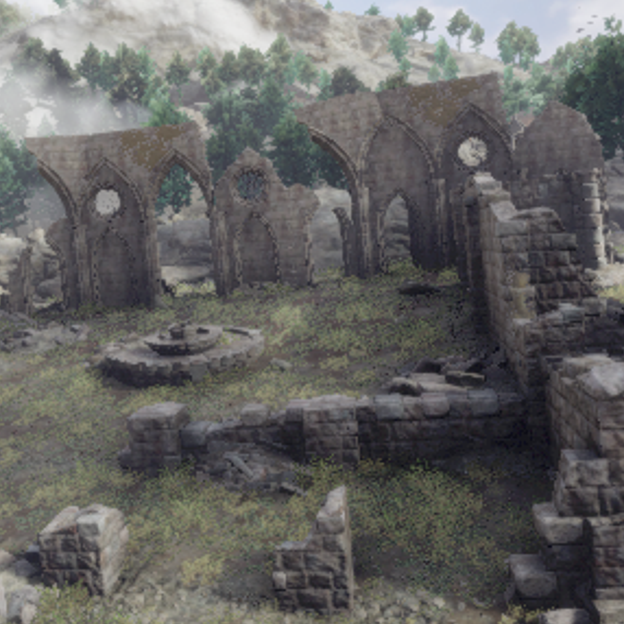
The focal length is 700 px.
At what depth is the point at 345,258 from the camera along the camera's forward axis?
1513 inches

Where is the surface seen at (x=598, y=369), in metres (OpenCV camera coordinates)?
(4.78, 0.95, 12.59)

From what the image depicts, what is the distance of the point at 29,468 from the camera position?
19.3 metres

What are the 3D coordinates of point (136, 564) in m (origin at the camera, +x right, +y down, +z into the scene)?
(-3.69, 5.18, 14.37)

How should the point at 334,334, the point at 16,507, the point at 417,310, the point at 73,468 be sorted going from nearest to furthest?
the point at 16,507, the point at 73,468, the point at 334,334, the point at 417,310

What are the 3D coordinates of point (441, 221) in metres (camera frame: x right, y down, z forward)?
(6.61, -4.84, 37.58)

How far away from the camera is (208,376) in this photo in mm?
24374

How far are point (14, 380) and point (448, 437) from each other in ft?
57.3

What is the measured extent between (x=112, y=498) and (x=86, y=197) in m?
24.6

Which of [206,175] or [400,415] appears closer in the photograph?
[400,415]

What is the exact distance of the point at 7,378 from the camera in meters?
26.9

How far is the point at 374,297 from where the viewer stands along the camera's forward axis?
32.7m

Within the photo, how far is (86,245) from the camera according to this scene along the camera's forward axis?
3794 cm

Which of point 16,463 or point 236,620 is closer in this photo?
point 236,620

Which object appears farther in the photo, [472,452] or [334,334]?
[334,334]

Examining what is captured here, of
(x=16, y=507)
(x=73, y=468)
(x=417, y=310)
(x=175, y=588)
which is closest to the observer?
(x=175, y=588)

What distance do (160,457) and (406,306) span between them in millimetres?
15577

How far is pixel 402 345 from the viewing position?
1021 inches

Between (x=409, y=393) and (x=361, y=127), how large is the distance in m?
21.5

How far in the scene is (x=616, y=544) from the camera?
12210 millimetres

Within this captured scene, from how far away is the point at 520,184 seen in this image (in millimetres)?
30590

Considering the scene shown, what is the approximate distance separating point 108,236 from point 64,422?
59.3 feet

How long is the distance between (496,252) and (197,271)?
107 feet
